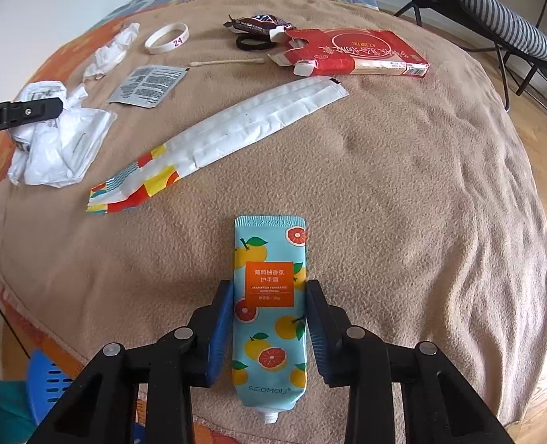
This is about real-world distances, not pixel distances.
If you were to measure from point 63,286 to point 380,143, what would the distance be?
255 mm

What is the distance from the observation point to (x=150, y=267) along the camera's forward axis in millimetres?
129

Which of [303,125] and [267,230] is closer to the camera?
[267,230]

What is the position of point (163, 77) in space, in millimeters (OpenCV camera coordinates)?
(-106, -142, 191)

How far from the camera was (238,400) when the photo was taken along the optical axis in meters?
0.106

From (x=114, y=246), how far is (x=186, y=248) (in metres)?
0.054

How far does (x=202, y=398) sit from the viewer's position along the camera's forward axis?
4.18 inches

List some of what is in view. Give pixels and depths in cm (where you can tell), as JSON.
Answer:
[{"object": "red carton", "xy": [353, 53], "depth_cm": 16.6}, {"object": "long white wrapper", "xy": [226, 127], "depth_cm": 15.0}, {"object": "cotton swab", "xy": [226, 61], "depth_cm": 19.4}, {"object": "candy wrapper", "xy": [258, 24], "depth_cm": 19.4}, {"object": "light-blue hand cream tube", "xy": [271, 306], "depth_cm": 10.8}, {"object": "blue basket", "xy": [51, 377]}]

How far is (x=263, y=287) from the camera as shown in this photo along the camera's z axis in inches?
4.38

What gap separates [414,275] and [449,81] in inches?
9.52

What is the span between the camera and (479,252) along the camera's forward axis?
0.409 ft

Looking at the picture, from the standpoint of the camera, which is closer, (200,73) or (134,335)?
(134,335)

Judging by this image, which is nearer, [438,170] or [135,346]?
[135,346]

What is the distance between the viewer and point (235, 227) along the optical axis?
0.425 feet

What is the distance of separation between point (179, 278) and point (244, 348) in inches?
2.10

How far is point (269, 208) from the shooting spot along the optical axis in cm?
13.9

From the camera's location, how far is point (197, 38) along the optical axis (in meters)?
0.222

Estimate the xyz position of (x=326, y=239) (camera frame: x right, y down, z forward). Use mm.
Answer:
(29, 10, 132)
